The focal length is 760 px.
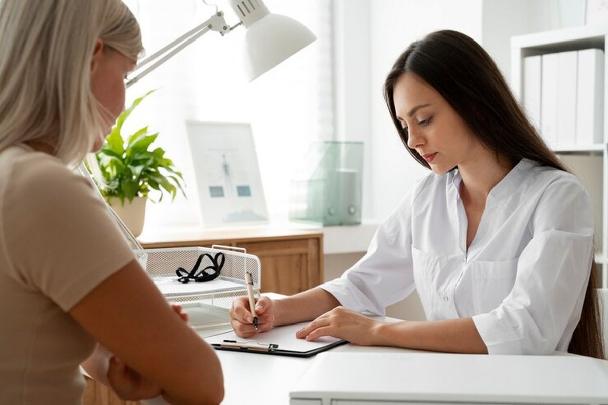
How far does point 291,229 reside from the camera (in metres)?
3.26

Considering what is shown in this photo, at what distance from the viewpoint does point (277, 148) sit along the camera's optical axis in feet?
11.9

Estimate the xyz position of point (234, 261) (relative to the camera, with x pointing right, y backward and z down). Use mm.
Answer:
(-160, -1757, 137)

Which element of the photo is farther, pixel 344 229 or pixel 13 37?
pixel 344 229

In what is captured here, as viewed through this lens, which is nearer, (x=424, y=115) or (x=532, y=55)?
(x=424, y=115)

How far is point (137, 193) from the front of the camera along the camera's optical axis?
2779 millimetres

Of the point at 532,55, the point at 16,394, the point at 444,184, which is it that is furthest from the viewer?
the point at 532,55

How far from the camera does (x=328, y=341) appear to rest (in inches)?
56.9

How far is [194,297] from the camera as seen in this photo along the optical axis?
155 cm

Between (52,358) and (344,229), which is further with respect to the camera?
(344,229)

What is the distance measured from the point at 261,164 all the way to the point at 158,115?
56 centimetres

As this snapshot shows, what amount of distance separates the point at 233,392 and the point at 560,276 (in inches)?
25.7

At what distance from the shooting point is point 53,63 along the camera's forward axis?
2.95ft

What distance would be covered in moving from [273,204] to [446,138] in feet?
6.62

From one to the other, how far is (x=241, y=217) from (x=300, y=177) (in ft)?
1.11

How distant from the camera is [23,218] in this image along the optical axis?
0.82 metres

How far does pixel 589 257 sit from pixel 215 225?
2.03m

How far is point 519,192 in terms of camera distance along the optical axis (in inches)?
63.9

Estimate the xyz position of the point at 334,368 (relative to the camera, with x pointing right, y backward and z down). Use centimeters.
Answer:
(4, -103, 23)

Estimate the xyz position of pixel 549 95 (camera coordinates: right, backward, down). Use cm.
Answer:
(90, -279, -39)

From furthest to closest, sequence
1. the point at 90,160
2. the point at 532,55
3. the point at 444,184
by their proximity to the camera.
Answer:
1. the point at 532,55
2. the point at 444,184
3. the point at 90,160

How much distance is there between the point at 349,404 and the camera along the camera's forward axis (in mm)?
908

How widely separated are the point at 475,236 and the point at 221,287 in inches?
22.2
